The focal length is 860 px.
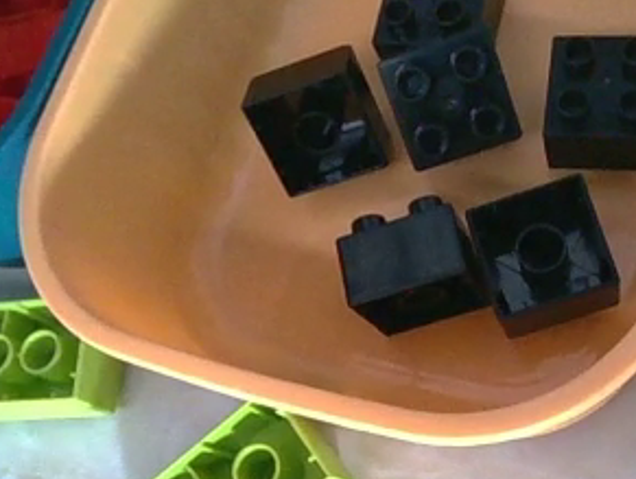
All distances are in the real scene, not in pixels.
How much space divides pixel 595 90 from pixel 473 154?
0.037m

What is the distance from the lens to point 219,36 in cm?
27.5

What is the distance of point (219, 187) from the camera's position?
27.7cm

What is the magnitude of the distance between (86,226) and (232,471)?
0.239 feet

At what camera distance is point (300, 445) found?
22.5 cm

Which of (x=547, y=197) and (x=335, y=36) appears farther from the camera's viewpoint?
(x=335, y=36)

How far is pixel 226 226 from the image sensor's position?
0.274 meters

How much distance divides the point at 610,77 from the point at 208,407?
0.485 ft

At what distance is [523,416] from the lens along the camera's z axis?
0.158 metres

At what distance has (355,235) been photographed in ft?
0.731

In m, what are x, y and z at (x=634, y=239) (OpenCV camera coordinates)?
(0.086, 0.000, 0.225)

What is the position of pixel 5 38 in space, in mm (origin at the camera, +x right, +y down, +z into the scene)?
(-97, -63, 297)

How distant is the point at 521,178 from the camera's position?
246mm

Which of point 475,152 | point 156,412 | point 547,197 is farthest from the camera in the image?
point 156,412

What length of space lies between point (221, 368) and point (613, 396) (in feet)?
0.335

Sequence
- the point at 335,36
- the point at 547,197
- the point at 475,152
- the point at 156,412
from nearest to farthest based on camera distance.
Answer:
the point at 547,197 < the point at 475,152 < the point at 156,412 < the point at 335,36

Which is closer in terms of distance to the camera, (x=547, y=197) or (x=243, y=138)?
(x=547, y=197)

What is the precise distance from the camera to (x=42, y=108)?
236 mm

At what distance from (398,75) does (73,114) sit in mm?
84

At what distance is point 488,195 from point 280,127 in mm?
62

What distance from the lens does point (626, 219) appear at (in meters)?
0.228

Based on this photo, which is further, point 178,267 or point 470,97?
point 178,267

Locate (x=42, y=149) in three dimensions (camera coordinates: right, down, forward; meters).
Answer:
(-0.066, -0.021, 0.227)
